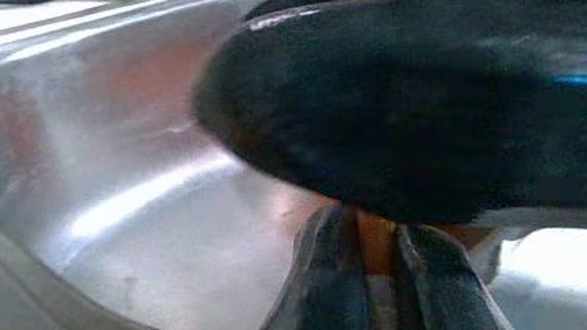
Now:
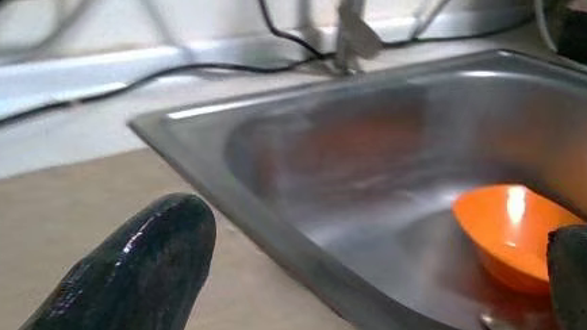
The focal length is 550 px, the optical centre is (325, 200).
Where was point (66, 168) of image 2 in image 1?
out of view
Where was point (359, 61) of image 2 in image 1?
out of view
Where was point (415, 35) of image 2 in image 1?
out of view
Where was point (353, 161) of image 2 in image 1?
[159, 102]
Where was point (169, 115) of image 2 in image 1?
out of view
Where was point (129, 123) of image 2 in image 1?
out of view
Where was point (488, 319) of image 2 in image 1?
hidden
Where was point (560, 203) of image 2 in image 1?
hidden
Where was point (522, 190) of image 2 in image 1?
hidden
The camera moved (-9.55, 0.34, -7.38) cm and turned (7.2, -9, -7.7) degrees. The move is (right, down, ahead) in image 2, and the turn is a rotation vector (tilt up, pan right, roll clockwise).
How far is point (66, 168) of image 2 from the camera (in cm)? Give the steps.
Match in image 1: out of view, so can't triangulate
Depth ≈ 39.2 cm
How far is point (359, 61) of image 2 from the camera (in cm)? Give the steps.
Match in image 1: out of view, so can't triangulate
Depth ≈ 60.2 cm
